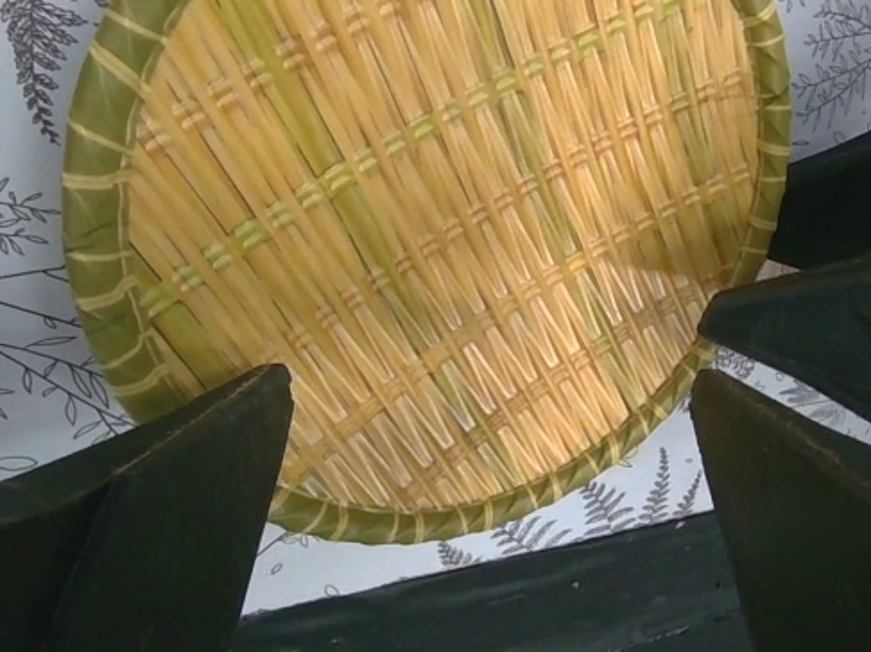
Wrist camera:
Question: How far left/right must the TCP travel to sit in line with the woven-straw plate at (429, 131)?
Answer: left 0.014 meters

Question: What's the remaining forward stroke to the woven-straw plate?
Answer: 0.050 meters

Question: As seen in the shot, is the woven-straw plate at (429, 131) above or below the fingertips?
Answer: above

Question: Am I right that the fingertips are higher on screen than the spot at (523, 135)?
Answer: no

